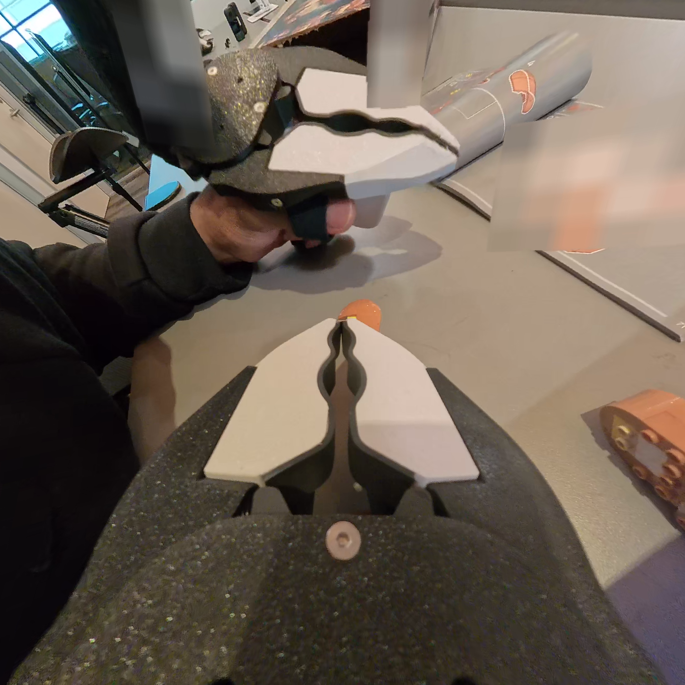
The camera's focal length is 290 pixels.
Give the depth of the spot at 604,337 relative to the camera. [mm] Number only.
145
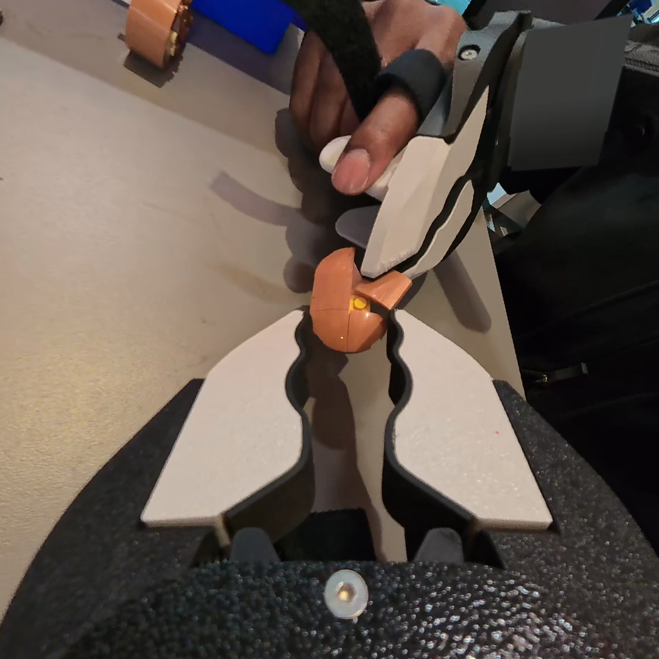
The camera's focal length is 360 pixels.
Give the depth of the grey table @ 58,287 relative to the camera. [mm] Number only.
132
